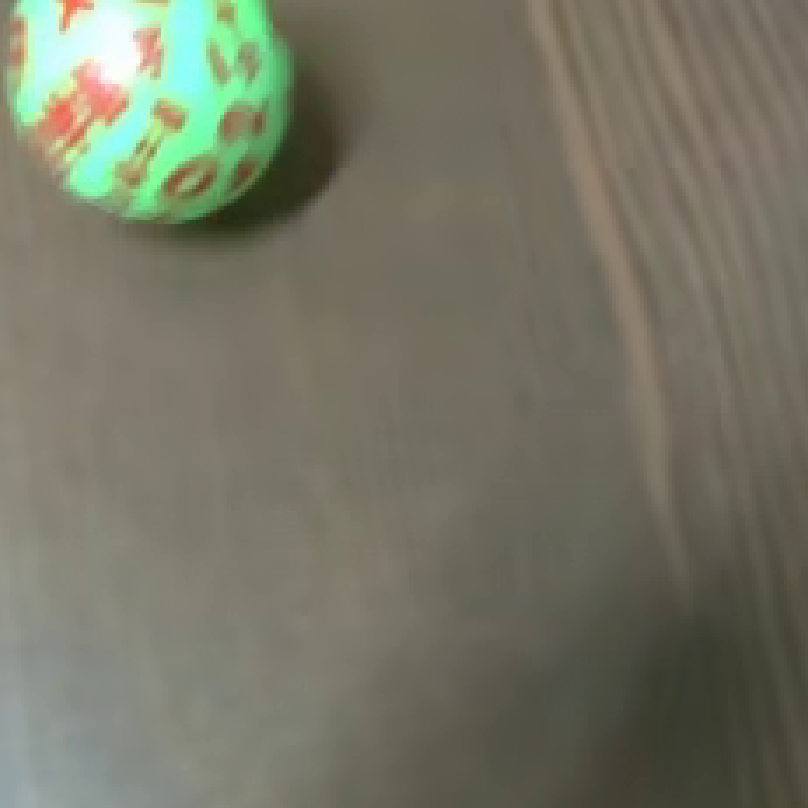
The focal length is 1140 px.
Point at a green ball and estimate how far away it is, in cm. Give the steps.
Pixel: (152, 71)
Edges: (8, 83), (288, 83)
Size in pixels = 288 - 8 = 280 px
Actual size ≈ 6.4 cm
Distance from the camera = focal length * actual size / size in pixels = 1140 * 6.4 / 280 = 26.1 cm
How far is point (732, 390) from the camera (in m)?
0.320
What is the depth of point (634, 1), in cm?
34.4
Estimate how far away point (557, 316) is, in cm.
31.7
